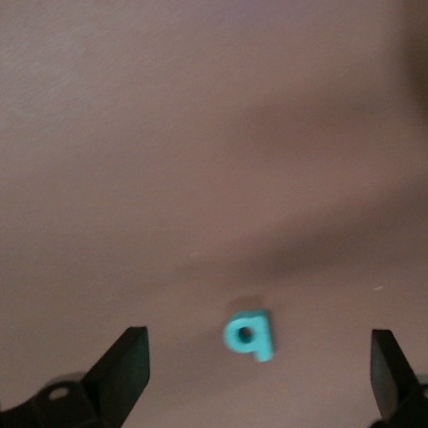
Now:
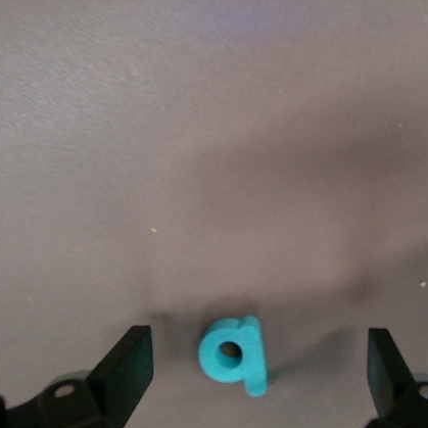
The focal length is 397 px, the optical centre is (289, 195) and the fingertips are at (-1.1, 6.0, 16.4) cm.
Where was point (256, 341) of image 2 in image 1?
[265, 326]
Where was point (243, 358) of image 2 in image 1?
[255, 337]
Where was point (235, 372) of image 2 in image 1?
[248, 346]
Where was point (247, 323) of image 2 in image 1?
[258, 315]
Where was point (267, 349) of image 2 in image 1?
[271, 330]
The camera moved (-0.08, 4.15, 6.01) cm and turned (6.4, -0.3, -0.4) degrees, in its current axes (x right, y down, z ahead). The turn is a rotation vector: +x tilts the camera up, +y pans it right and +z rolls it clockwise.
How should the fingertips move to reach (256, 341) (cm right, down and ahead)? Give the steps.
In image 1: (265, 326)
Lens distortion: small
Without the rotation = (265, 326) rotated by (-6.4, 0.3, 0.4) degrees = (265, 377)
Disparity in y = 377 − 341 = 36 px
Pixels from centre = 377 − 195 = 182 px
Depth = (focal length × move down − pixels from centre × move ahead) ÷ disparity = (397 × 4.15 − 182 × 6.01) ÷ 36 = (1647.55 − 1093.82) ÷ 36 = 553.73 ÷ 36 = 15.4 cm
Right of the camera = (x − centre x) × depth ÷ focal length = (256 − 289) × 15.4 ÷ 397 = -1.3 cm
Down from the camera = (y − centre y) × depth ÷ focal length = (341 − 195) × 15.4 ÷ 397 = 5.7 cm
From the fingertips = (right, down, depth) − fingertips = (-1.3, 5.7, 15.4) − (-1.1, 6.0, 16.4) = (-0.2, -0.3, -1.0) cm
Is that point where the fingertips would close? yes
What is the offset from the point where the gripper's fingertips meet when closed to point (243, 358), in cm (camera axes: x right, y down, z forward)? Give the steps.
In image 1: (255, 337)
Lens distortion: small
Without the rotation = (255, 337) rotated by (-6.4, 0.3, 0.4) degrees = (254, 389)
Disparity in y = 389 − 358 = 31 px
Pixels from centre = 389 − 195 = 194 px
Depth = (focal length × move down − pixels from centre × move ahead) ÷ disparity = (397 × 4.15 − 194 × 6.01) ÷ 31 = (1647.55 − 1165.94) ÷ 31 = 481.61 ÷ 31 = 15.5 cm
Right of the camera = (x − centre x) × depth ÷ focal length = (243 − 289) × 15.5 ÷ 397 = -1.8 cm
Down from the camera = (y − centre y) × depth ÷ focal length = (358 − 195) × 15.5 ÷ 397 = 6.4 cm
From the fingertips = (right, down, depth) − fingertips = (-1.8, 6.4, 15.5) − (-1.1, 6.0, 16.4) = (-0.7, 0.4, -0.9) cm
Is that point where the fingertips would close? yes
